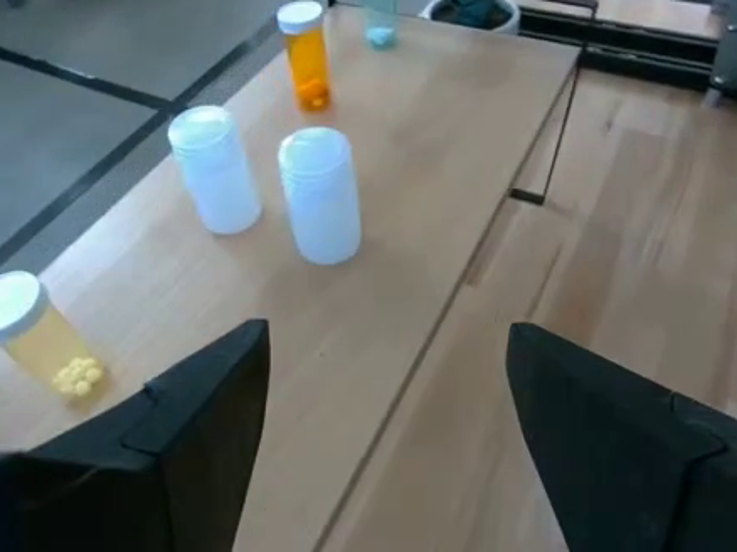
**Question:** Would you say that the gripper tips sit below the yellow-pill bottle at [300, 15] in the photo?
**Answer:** yes

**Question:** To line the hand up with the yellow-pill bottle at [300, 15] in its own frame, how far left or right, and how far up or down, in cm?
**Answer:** left: 4.0 centimetres; up: 7.7 centimetres

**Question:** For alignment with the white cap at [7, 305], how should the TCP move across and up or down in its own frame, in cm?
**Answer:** left: 13.4 centimetres; down: 2.9 centimetres

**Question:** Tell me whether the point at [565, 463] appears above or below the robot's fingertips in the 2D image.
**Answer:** below

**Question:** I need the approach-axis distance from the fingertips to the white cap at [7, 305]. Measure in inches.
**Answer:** 3.1 inches

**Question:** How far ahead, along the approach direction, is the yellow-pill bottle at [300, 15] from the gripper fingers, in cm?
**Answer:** 24.6 centimetres

